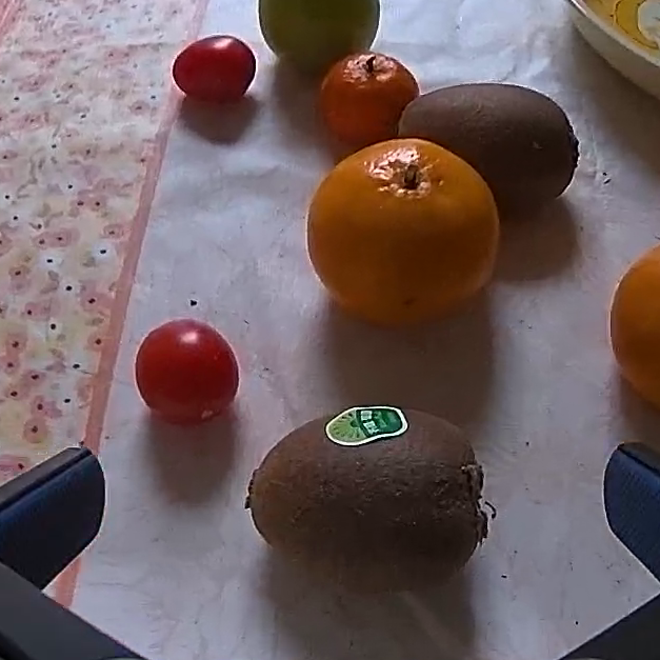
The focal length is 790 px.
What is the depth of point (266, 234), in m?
0.286
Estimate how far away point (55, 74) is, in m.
0.345
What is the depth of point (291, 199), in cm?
29.6
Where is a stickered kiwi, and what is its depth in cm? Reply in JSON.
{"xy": [368, 497], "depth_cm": 18.9}
